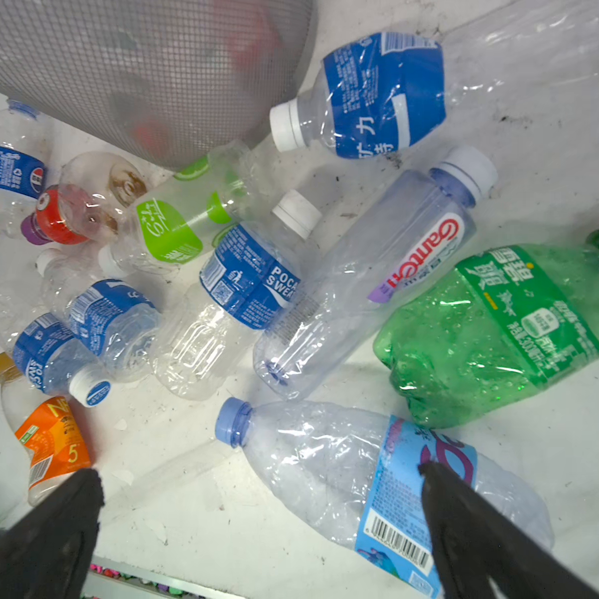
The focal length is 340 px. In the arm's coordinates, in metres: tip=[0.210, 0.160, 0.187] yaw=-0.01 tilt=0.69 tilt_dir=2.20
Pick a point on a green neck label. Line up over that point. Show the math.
Green neck label: at (546, 329)
Spot straight below the gripper: (357, 377)
Gap right in the picture: about 0.103 m
Gap up in the picture: about 0.037 m
Picture right, in the arm's axes = (cos(yaw), sin(yaw)) = (cos(-0.01), sin(-0.01)) = (1.000, -0.010)
Picture up, in the arm's axes = (-sin(yaw), cos(yaw)) = (0.010, 1.000)
Move = gap right * picture right + gap up * picture up = 0.103 * (1.000, -0.010) + 0.037 * (0.010, 1.000) = (0.103, 0.036) m
Goal = tip + move = (0.210, 0.160) + (0.103, 0.036) = (0.313, 0.196) m
Distance to move = sqrt(0.103^2 + 0.036^2) = 0.109 m
Lined up to begin with (within 0.02 m)? 0.109 >= 0.02, so no
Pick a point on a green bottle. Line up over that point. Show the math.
Green bottle: at (519, 317)
Spot straight below the gripper: (357, 377)
Gap right in the picture: about 0.092 m
Gap up in the picture: about 0.043 m
Picture right, in the arm's axes = (cos(yaw), sin(yaw)) = (cos(-0.01), sin(-0.01)) = (1.000, -0.010)
Picture up, in the arm's axes = (-sin(yaw), cos(yaw)) = (0.010, 1.000)
Move = gap right * picture right + gap up * picture up = 0.092 * (1.000, -0.010) + 0.043 * (0.010, 1.000) = (0.092, 0.042) m
Goal = tip + move = (0.210, 0.160) + (0.092, 0.042) = (0.302, 0.202) m
Distance to move = sqrt(0.092^2 + 0.042^2) = 0.101 m
Lined up to begin with (within 0.02 m)? 0.101 >= 0.02, so no
